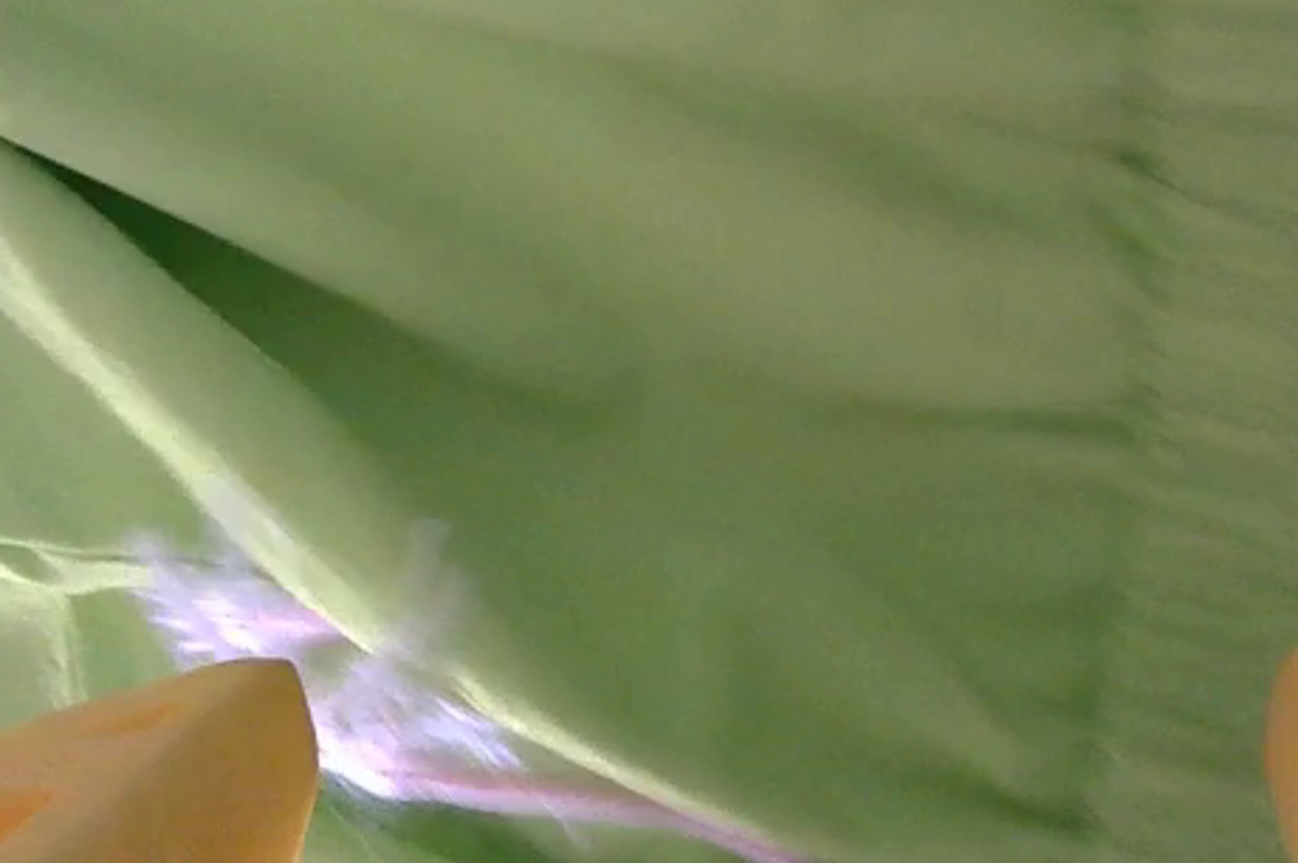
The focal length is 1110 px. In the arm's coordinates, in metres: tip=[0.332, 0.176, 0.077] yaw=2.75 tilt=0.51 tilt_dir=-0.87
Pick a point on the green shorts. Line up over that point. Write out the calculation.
Green shorts: pixel (726, 181)
Where the gripper would land: (1000, 451)
Offset right in the image ≈ -0.038 m
Offset up in the image ≈ 0.036 m
Image right, in the arm's axes = (cos(yaw), sin(yaw)) = (cos(2.75), sin(2.75)) = (-0.924, 0.382)
Image up, in the arm's axes = (-sin(yaw), cos(yaw)) = (-0.382, -0.924)
Move = offset right * image right + offset up * image up = -0.038 * (-0.924, 0.382) + 0.036 * (-0.382, -0.924) = (0.021, -0.048) m
Target = tip + move = (0.332, 0.176) + (0.021, -0.048) = (0.353, 0.128) m
Distance to move = sqrt(0.021^2 + (-0.048)^2) = 0.052 m
Lined up before moving (within 0.02 m)? 0.052 >= 0.02, so no
